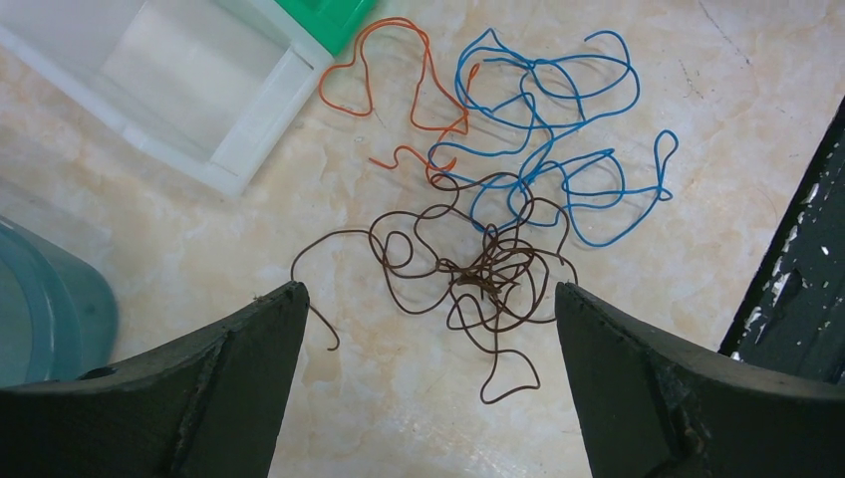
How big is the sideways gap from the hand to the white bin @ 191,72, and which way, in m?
left 0.19m
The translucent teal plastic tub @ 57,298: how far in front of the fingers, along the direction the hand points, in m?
approx. 0.05m
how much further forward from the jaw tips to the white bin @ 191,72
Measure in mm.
approx. 233mm
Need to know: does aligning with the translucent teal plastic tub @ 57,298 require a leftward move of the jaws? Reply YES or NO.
YES
